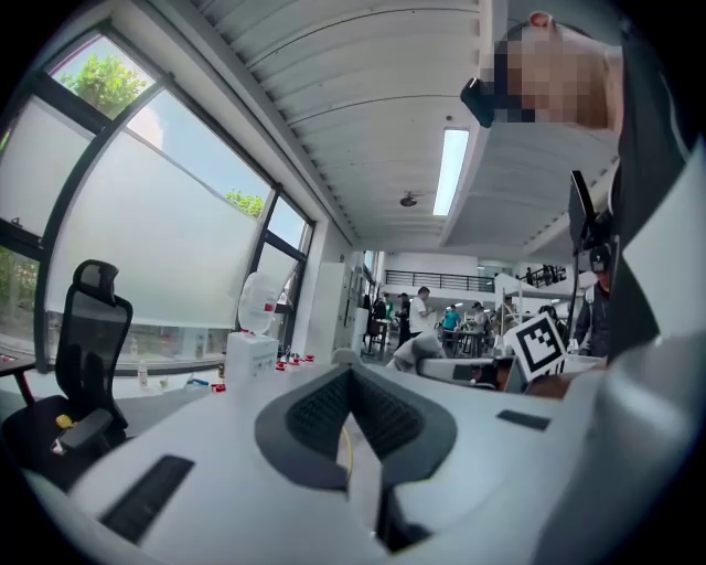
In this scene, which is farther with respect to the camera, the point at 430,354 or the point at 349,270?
the point at 349,270

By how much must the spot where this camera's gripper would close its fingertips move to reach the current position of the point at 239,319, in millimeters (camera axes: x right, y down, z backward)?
(-827, 216, -962)

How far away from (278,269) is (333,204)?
134.4 cm

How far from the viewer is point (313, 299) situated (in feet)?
7.674

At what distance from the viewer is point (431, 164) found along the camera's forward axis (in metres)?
1.553

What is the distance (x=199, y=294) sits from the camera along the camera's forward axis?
115.7cm

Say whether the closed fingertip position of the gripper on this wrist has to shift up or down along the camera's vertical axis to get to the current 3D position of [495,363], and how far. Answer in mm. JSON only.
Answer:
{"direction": "down", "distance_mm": 47}

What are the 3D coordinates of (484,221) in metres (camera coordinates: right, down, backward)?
(2.197, -1.018, -2.222)

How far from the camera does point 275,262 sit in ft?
6.703

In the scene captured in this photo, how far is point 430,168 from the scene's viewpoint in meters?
1.604

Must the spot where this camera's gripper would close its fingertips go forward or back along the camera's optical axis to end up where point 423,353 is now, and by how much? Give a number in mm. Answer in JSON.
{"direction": "forward", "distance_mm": 113}

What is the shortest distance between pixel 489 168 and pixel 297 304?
9.990 ft

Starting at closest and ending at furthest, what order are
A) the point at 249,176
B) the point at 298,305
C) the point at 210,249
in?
the point at 210,249 < the point at 249,176 < the point at 298,305

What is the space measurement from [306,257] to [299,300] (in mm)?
676

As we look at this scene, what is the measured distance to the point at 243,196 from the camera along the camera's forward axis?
1455 mm

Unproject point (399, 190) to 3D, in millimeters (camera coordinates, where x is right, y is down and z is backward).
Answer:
(670, -1287, -2089)

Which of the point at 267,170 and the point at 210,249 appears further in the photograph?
the point at 267,170

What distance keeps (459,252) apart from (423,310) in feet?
4.897

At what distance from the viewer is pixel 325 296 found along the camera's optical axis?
7.520 ft

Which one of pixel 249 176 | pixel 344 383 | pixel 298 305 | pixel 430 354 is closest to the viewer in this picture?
pixel 344 383

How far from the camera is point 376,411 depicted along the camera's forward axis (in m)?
0.075

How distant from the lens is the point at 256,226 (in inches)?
65.71

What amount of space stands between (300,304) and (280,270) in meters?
0.570

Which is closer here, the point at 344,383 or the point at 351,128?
the point at 344,383

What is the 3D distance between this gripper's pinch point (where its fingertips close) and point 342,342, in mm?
2428

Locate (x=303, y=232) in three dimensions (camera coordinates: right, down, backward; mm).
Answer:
(-785, -832, -2615)

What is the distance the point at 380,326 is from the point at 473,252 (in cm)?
253.4
